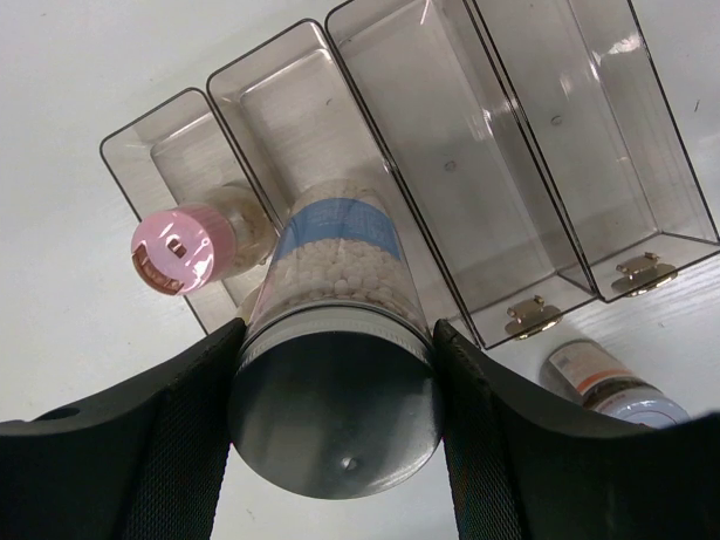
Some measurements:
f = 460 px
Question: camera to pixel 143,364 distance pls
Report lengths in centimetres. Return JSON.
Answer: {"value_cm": 37.5}

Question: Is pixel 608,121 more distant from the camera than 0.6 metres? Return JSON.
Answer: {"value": false}

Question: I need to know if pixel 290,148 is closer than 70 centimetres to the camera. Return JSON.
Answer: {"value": true}

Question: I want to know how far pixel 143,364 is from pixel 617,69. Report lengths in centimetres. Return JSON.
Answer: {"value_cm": 42.1}

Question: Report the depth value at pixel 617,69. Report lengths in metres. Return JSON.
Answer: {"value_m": 0.317}

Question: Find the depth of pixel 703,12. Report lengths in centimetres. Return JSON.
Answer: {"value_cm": 30.8}

